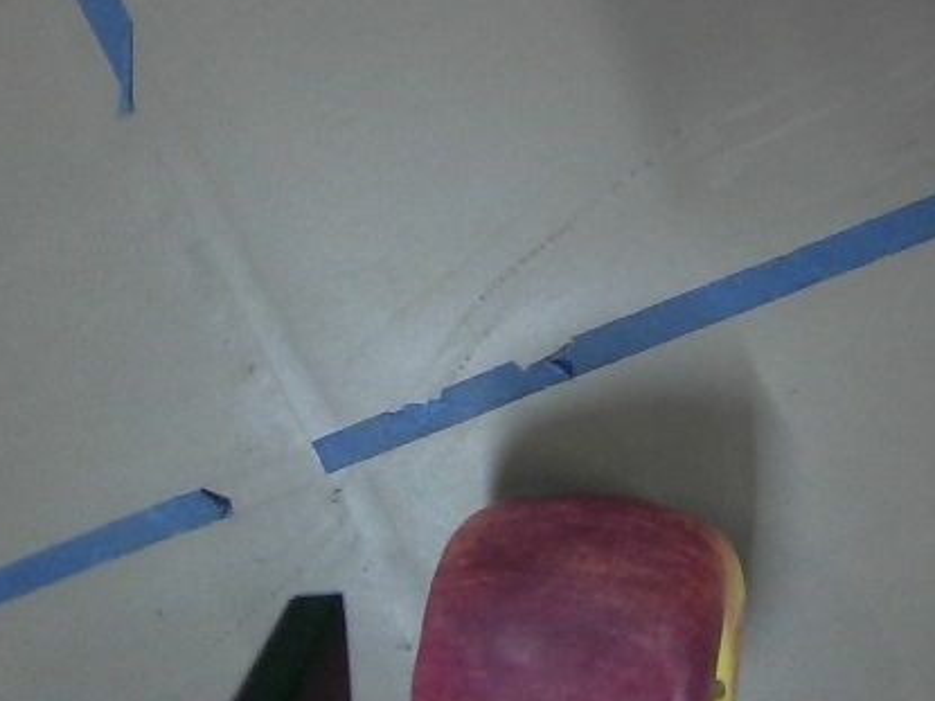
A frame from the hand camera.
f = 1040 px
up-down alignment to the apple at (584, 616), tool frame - down by 3 centimeters
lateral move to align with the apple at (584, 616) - left by 1 centimeter
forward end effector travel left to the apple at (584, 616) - 6 centimeters
